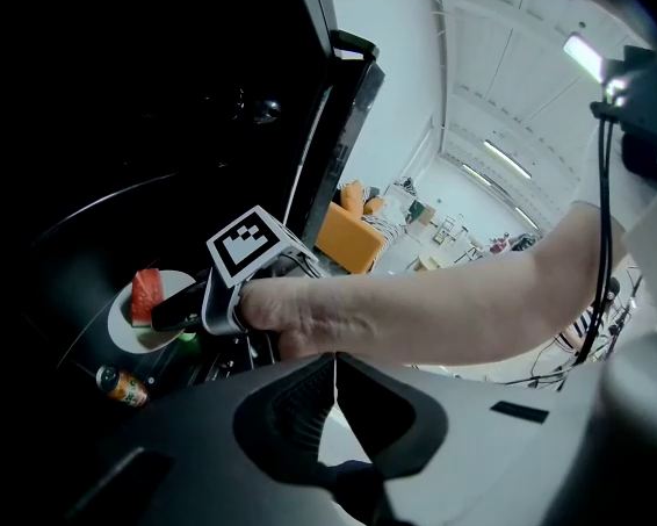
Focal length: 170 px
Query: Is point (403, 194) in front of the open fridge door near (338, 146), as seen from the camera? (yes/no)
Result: no
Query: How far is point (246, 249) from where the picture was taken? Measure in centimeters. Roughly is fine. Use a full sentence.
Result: Point (246, 249) is at a depth of 14 centimeters.
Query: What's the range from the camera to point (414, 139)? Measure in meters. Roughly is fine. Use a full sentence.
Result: The camera is separated from point (414, 139) by 2.37 meters.
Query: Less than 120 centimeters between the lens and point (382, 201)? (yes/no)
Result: no
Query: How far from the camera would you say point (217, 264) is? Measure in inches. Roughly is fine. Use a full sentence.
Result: Point (217, 264) appears at a camera distance of 5 inches.
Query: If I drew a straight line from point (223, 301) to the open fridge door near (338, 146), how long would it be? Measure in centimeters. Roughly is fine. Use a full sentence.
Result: The Euclidean distance from point (223, 301) to the open fridge door near (338, 146) measures 21 centimeters.
